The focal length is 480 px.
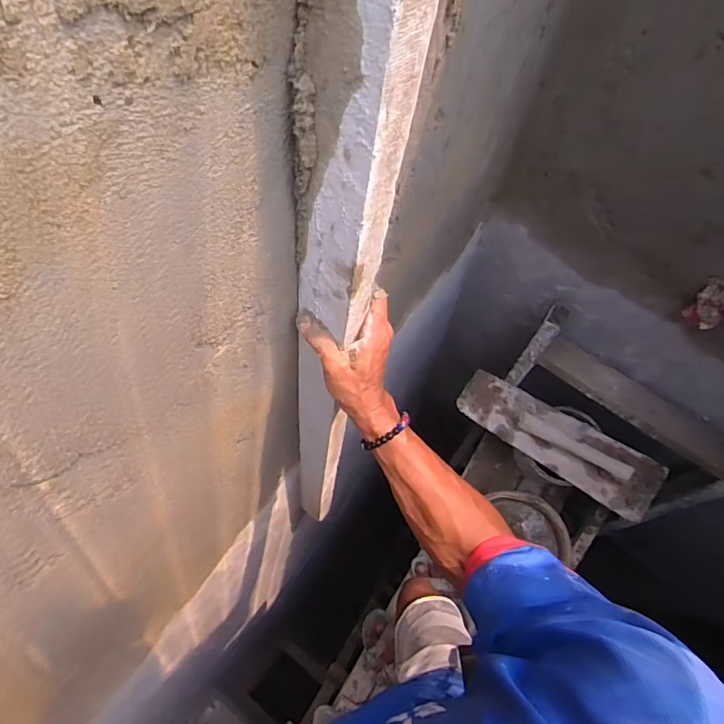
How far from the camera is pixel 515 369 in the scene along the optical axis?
1.189 metres

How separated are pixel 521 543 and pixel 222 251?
1.303ft

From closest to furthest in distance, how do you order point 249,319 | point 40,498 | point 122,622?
point 40,498 < point 249,319 < point 122,622

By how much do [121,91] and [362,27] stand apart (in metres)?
0.115

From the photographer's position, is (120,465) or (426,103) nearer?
(120,465)

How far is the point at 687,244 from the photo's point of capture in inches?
28.46

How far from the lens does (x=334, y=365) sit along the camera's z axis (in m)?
0.452

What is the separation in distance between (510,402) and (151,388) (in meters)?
1.002

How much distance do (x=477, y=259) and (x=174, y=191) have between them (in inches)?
37.93

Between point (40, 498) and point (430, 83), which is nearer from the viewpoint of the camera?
point (40, 498)

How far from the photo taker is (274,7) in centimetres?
23.4

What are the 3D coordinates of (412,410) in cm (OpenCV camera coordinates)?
(18.1, 17.4, 171.3)

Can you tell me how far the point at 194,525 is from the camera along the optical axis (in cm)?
58.5

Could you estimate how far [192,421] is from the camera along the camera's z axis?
0.419 meters

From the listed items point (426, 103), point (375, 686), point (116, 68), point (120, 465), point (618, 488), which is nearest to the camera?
point (116, 68)

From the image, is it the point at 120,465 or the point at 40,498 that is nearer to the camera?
the point at 40,498

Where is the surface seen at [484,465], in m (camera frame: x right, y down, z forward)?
(0.353, 0.298, 1.388)

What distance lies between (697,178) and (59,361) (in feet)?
2.458

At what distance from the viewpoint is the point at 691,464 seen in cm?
107.7

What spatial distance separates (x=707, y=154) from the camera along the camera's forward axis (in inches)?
23.64

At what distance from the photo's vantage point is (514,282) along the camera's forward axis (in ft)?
3.633

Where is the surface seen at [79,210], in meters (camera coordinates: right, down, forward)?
(-0.123, -0.066, 0.209)

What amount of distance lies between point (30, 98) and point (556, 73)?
2.229 feet
